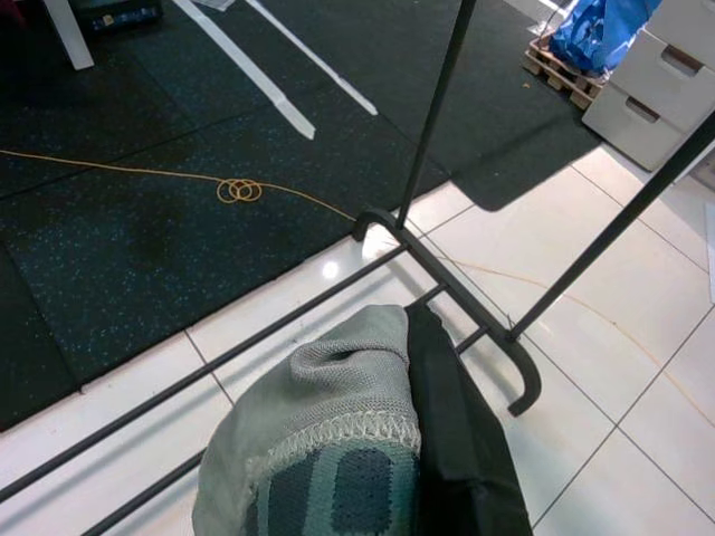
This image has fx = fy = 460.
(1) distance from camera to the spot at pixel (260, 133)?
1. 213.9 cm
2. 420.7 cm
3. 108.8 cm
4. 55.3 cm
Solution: 3. 108.8 cm
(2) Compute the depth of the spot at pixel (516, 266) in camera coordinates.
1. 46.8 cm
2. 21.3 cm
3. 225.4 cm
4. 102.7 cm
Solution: 4. 102.7 cm
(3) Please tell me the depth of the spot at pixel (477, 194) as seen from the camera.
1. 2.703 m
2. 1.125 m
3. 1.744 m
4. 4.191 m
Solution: 2. 1.125 m
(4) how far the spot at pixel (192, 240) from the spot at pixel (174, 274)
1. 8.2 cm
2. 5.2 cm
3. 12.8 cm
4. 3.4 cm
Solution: 1. 8.2 cm
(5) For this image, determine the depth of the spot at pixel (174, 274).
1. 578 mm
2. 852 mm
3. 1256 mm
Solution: 2. 852 mm
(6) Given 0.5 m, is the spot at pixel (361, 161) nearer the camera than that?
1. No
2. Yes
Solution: 1. No
